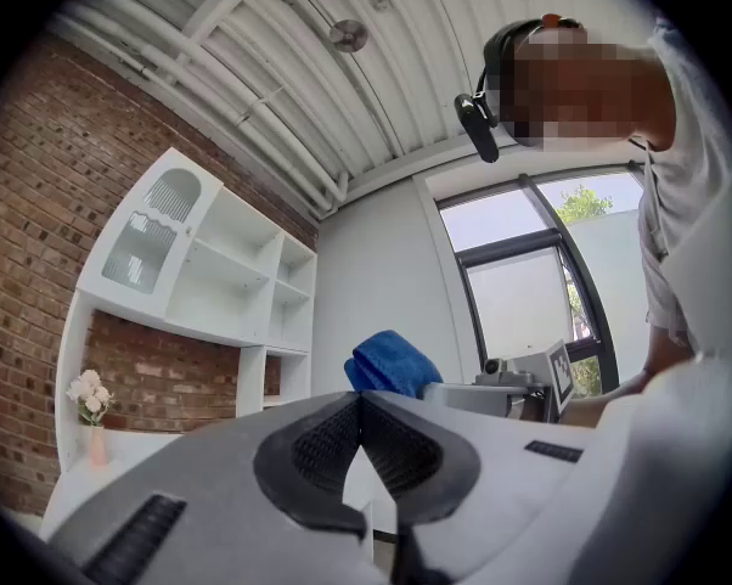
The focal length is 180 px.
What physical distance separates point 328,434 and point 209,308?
0.982 meters

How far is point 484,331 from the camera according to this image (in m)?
1.091

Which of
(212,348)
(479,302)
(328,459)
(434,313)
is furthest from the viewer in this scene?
(479,302)

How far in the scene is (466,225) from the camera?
1.423 m

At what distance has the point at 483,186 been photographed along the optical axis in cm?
146.3

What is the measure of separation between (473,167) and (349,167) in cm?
115.3

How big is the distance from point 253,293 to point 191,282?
313 mm

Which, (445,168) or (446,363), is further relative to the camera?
(445,168)

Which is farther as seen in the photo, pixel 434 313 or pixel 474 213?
pixel 474 213

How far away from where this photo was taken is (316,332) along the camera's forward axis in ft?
4.488

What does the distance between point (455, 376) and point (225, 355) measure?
1209 millimetres

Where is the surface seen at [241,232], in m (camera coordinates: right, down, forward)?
(-0.724, -0.354, 0.920)

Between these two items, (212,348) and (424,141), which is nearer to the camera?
(212,348)

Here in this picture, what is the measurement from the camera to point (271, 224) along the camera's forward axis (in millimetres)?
919

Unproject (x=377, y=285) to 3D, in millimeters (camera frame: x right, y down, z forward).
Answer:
(81, -51, 1283)

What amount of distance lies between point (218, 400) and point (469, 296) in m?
1.598

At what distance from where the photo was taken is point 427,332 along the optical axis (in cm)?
101.6

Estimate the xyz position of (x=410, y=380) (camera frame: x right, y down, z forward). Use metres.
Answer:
(0.035, 0.068, 0.132)

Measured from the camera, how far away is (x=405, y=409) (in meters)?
0.081

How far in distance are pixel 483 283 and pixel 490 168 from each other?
106.9cm

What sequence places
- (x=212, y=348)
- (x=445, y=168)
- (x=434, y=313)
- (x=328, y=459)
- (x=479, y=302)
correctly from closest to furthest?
(x=328, y=459), (x=212, y=348), (x=434, y=313), (x=479, y=302), (x=445, y=168)

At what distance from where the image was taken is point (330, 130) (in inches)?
50.51

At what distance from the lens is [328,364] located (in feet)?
3.997
